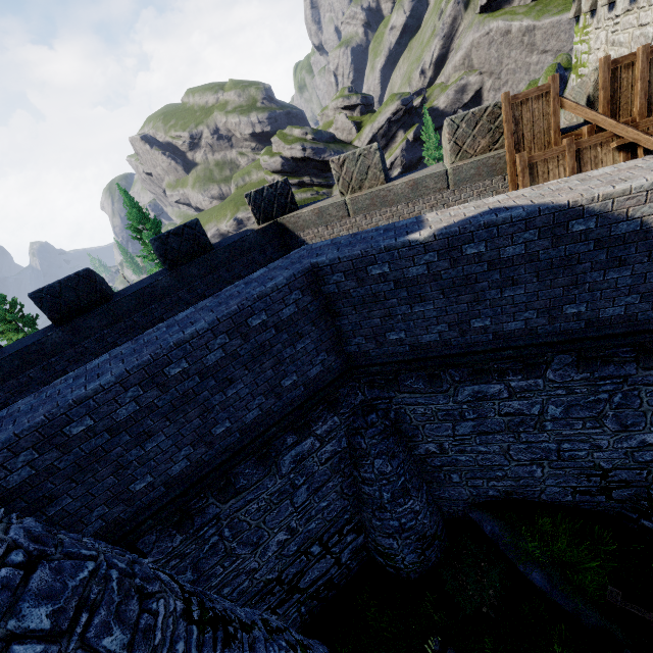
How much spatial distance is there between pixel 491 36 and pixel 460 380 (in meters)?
69.5

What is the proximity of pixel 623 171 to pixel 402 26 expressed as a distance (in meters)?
100

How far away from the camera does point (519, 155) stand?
7242 mm

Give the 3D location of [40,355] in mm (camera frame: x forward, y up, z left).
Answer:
(7574, -675, 6639)

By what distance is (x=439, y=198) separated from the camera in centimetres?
866

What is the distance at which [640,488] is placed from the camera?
28.6 ft

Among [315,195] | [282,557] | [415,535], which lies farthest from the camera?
[315,195]

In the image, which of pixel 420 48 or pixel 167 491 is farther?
pixel 420 48

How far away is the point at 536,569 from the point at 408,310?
8.75m

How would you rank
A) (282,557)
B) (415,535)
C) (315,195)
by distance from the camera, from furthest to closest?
(315,195), (415,535), (282,557)

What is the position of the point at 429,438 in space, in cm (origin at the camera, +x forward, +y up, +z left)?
(902, -309, -283)

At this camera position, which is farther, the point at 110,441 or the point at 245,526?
the point at 245,526

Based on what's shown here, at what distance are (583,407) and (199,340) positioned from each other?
27.5 ft

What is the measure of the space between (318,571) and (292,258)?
31.1 ft

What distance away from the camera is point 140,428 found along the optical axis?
5.24 metres

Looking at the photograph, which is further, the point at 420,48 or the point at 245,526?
the point at 420,48

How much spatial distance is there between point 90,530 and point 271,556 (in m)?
4.90

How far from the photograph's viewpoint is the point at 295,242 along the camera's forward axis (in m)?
10.1

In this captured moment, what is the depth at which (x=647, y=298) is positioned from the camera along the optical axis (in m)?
5.30

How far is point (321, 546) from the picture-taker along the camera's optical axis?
31.5 ft

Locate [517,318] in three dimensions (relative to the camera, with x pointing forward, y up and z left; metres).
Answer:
(5.91, 0.14, -3.47)

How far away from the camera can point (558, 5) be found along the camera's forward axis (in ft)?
153

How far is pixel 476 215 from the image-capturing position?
5.22m
